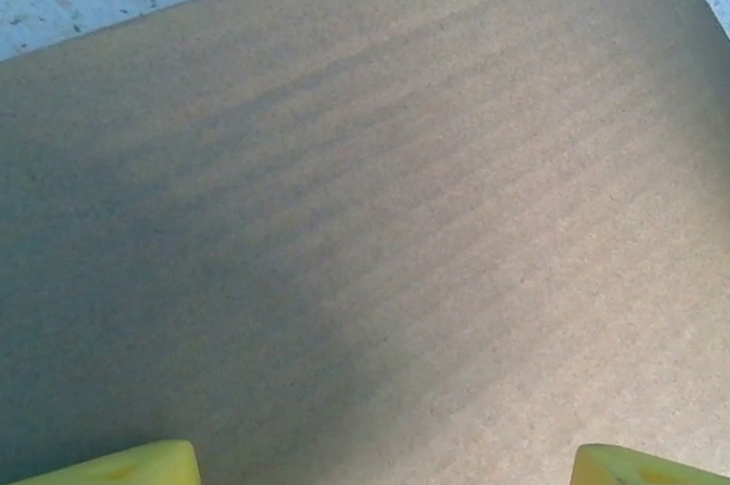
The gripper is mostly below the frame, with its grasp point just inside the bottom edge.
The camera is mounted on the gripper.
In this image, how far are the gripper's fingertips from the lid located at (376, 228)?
5.1 cm

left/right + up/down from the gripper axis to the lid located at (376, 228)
left 0.2 cm, then up 2.1 cm

